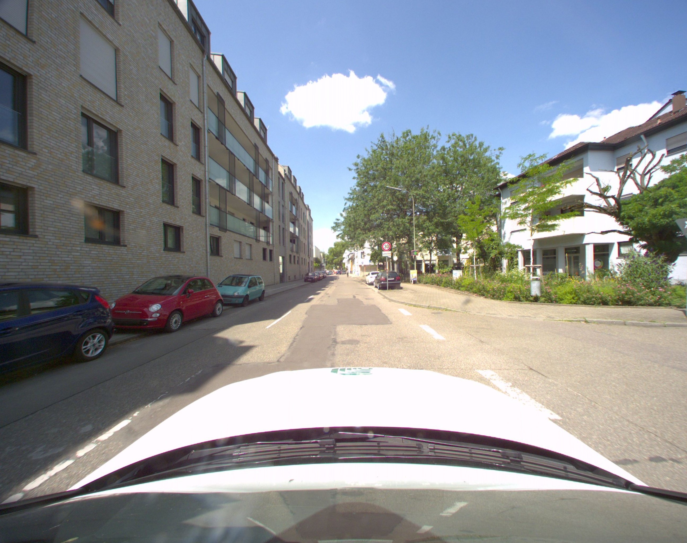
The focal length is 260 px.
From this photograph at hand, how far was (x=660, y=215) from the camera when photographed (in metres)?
8.90

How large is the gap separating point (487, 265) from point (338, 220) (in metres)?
21.8

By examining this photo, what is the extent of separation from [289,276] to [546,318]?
102 ft

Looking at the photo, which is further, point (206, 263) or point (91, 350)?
point (206, 263)

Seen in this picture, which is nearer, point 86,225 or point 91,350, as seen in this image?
point 91,350

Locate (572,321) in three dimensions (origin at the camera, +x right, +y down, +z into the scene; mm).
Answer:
(6292, 1427, 7217)

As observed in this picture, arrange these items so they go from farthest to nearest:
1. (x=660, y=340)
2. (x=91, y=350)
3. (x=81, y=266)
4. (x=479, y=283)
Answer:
(x=479, y=283) → (x=81, y=266) → (x=660, y=340) → (x=91, y=350)

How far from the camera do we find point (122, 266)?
9178mm

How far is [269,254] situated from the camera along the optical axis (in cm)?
2644

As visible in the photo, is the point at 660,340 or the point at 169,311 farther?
the point at 169,311

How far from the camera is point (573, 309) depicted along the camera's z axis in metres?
8.47

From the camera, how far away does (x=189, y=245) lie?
13.1m

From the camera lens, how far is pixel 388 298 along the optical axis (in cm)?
1360

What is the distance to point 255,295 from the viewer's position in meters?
13.3

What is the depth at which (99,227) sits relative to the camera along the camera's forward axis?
8.64m

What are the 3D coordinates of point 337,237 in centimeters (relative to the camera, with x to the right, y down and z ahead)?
(-155, -445, 3606)

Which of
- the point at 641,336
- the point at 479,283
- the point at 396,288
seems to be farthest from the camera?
the point at 396,288

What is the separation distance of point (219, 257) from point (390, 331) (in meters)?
13.4

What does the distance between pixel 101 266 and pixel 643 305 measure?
59.2ft

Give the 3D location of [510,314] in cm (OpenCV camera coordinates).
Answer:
(523, 143, 831)

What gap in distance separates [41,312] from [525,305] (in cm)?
1283

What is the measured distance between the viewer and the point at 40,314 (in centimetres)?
397

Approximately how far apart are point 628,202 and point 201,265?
21159 millimetres
